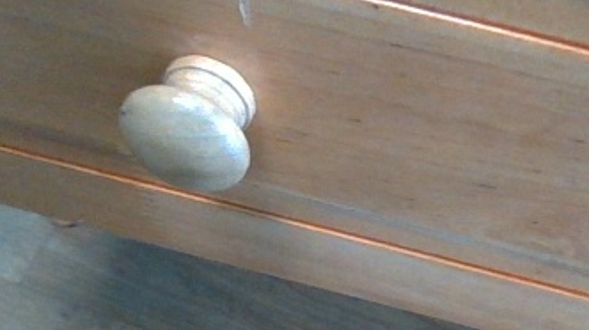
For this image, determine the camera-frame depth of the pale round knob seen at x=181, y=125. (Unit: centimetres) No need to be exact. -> 13
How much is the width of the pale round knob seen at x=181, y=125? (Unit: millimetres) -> 26
